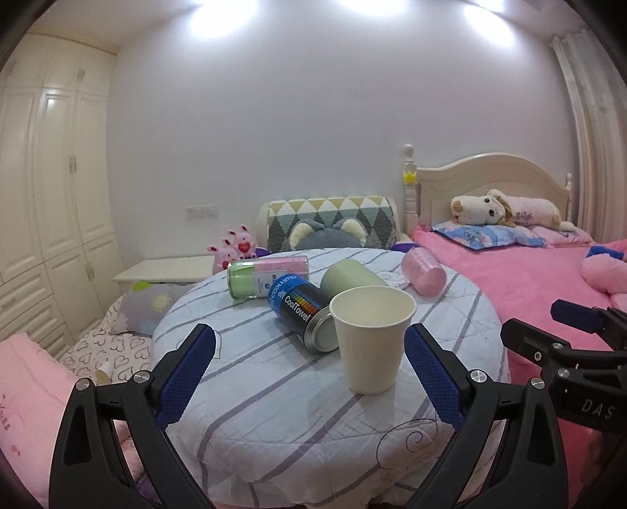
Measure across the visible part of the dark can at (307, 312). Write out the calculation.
Real size ≈ 5.1 cm
Edges: (291, 327), (325, 297)
Size in the image = √((325 - 291)² + (327 - 297)²) = 45 px
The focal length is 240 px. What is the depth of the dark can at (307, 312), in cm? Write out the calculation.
Depth = focal length · real size / size in the image = 240 · 5.1 / 45 = 27.2 cm
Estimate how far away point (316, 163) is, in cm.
130.2
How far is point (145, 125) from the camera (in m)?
1.272
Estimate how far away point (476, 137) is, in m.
1.127
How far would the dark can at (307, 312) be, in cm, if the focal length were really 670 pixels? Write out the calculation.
Depth = focal length · real size / size in the image = 670 · 5.1 / 45 = 75.9 cm
